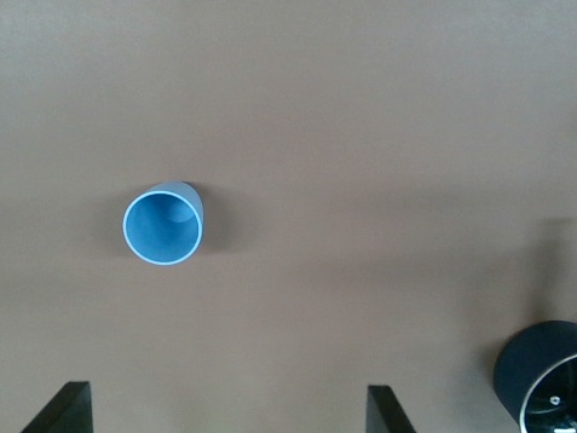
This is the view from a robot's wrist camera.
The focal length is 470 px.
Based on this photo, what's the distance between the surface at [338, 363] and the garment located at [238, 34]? not visible
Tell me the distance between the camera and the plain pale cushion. not in the image
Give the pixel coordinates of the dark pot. [570, 387]
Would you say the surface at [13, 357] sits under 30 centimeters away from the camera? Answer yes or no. no
